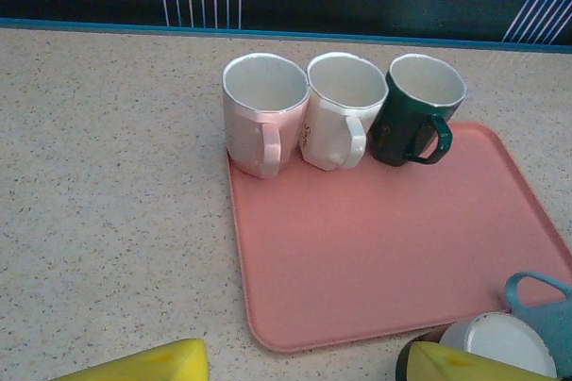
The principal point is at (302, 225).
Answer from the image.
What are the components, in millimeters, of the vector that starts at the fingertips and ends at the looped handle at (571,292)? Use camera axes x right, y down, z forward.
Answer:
(223, 21, 209)
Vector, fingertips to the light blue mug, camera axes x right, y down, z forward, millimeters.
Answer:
(201, 41, 182)
